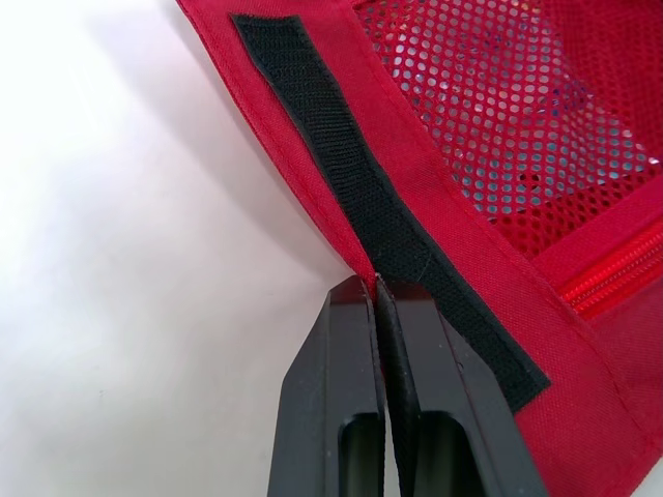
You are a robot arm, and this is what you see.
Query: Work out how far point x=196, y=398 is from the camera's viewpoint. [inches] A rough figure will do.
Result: 4 inches
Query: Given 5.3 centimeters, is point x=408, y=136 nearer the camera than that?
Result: no
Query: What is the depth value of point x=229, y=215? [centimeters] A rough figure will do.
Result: 11 centimeters
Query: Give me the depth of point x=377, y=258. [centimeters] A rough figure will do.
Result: 10 centimeters
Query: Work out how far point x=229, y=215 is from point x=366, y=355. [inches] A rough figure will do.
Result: 2 inches
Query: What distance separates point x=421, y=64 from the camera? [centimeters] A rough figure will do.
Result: 12 centimeters
